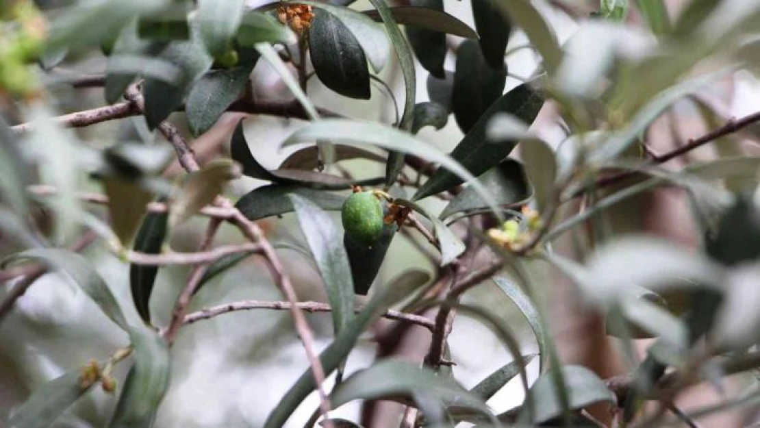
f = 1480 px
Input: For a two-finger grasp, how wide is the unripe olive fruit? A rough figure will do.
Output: roughly 0.01 metres
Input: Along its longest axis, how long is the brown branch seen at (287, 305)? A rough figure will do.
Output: roughly 0.07 metres
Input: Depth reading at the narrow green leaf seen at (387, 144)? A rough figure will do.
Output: roughly 0.32 metres
